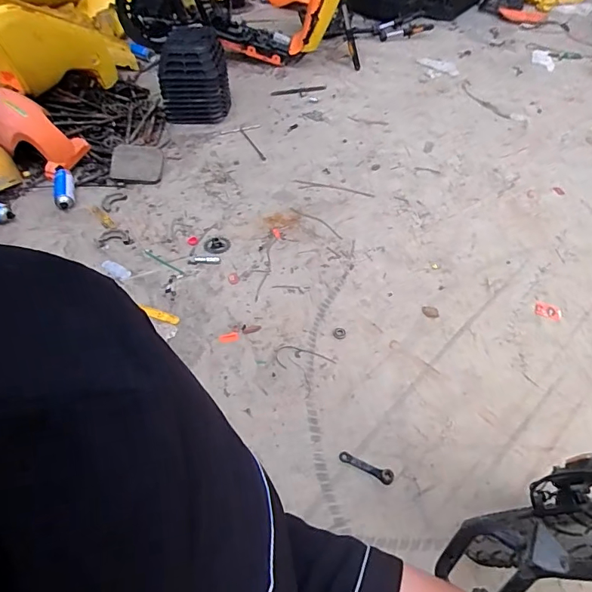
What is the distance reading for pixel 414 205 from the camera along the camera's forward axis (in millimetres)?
1625

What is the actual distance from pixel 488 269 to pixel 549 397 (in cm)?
44.4

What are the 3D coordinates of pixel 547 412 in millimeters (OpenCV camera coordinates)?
(619, 287, 1086)

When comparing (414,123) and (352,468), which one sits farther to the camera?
(414,123)

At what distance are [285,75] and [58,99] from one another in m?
1.088

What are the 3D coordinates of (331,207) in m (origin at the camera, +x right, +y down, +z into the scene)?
(0.127, -0.321, 1.594)

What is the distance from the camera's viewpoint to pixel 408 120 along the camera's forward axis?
2.034m

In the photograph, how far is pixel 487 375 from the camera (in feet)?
3.789

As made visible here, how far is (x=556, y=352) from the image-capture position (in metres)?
1.218

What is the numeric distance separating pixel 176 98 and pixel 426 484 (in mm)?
1701

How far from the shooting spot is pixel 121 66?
2.124 meters

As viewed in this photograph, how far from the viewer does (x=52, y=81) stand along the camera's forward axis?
1.673m

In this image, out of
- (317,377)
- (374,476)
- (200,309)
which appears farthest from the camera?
(200,309)

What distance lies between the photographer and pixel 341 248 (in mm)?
1444

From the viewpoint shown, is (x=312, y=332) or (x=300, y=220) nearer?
(x=312, y=332)

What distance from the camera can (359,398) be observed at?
110.4cm

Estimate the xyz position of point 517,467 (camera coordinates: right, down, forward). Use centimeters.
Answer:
(49.5, 38.4, 98.5)

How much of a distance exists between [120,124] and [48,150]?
1.145 ft

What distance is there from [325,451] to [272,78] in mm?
1900

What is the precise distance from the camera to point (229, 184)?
5.400 ft

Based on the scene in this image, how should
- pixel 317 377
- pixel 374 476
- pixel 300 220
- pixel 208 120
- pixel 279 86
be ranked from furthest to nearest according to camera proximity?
1. pixel 279 86
2. pixel 208 120
3. pixel 300 220
4. pixel 317 377
5. pixel 374 476

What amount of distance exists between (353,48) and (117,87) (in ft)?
4.098
